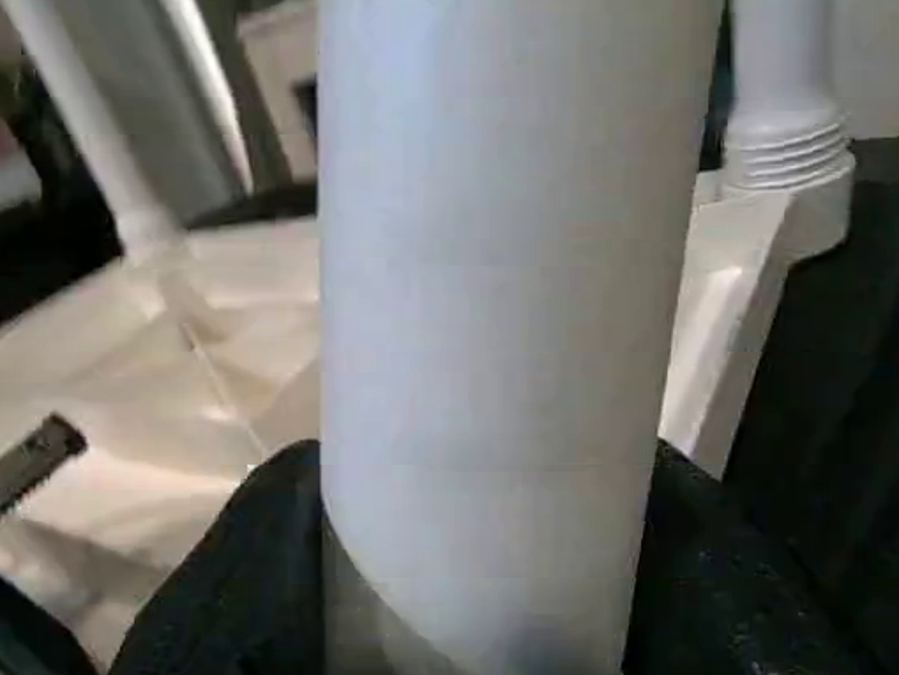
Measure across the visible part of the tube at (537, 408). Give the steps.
Physical span ≈ 3.4 cm
Edges: (324, 404), (657, 411)
Span in the image = √((657 - 324)² + (411 - 404)²) = 333 px
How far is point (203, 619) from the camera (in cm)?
6.5
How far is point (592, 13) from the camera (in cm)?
5.3
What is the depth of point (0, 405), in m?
0.46
